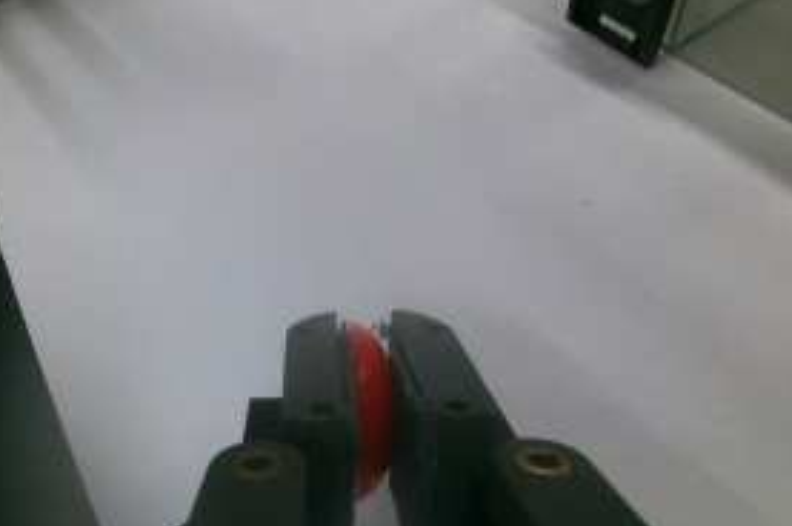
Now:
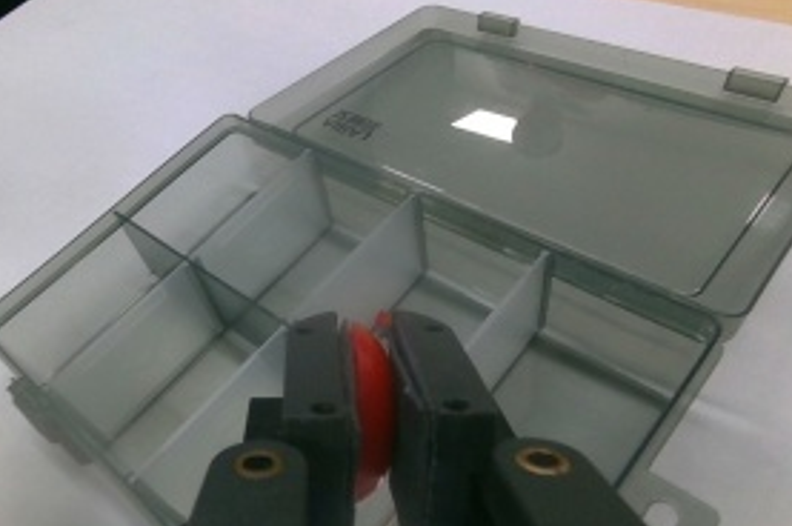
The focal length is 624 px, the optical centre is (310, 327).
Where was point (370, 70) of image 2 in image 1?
out of view
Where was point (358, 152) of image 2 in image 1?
out of view
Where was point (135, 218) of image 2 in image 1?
out of view
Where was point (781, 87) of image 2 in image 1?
out of view
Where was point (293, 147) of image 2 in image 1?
out of view
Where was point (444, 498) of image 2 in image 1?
on the gripper
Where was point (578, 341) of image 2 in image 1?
out of view
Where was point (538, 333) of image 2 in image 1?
out of view
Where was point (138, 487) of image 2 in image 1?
out of view
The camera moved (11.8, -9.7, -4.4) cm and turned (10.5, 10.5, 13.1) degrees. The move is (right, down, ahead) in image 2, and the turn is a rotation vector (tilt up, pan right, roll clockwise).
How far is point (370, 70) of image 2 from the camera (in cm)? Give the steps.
In image 1: out of view, so can't triangulate
Depth ≈ 31.3 cm
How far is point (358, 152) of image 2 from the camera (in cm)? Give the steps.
In image 1: out of view, so can't triangulate
Depth ≈ 27.5 cm
